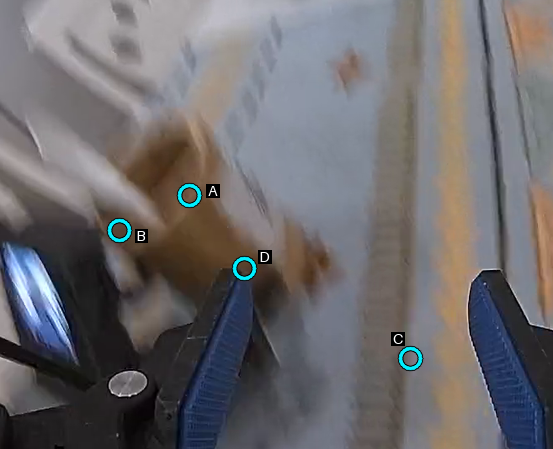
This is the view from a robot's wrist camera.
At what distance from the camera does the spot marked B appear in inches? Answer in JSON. {"value_in": 11.4}
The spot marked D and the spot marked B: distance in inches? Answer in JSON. {"value_in": 3.1}
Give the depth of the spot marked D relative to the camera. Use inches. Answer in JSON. {"value_in": 12.5}
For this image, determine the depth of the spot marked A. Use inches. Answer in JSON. {"value_in": 11.1}
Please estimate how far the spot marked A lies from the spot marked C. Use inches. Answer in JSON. {"value_in": 6.2}
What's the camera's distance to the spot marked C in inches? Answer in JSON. {"value_in": 11.6}
